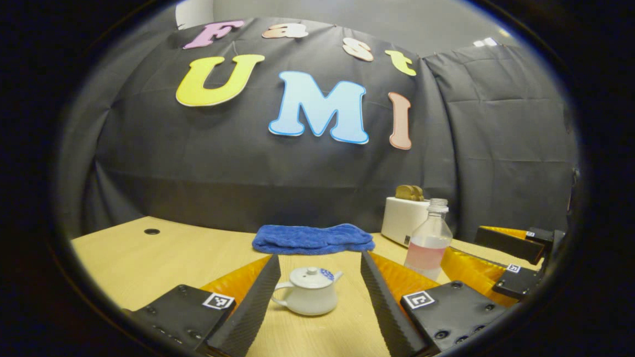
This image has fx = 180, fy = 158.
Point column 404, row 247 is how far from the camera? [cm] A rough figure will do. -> 47 cm.
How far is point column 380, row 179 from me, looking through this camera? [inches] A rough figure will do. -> 27 in.
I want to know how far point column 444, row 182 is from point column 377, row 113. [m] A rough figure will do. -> 0.50 m.
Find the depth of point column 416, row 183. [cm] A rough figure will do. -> 76 cm.
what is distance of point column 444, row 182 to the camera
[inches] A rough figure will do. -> 27 in.
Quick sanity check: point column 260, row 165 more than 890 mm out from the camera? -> No.
